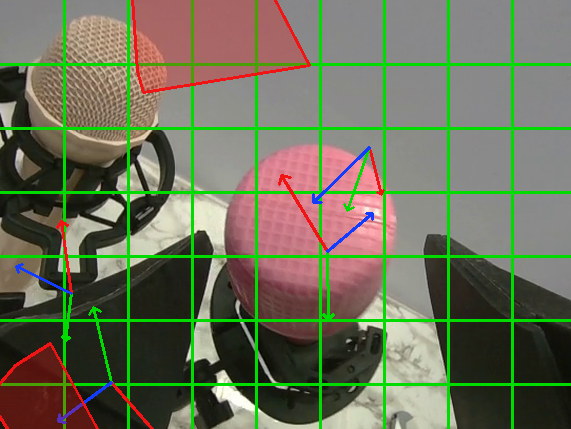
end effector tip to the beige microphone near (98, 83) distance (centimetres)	10.0
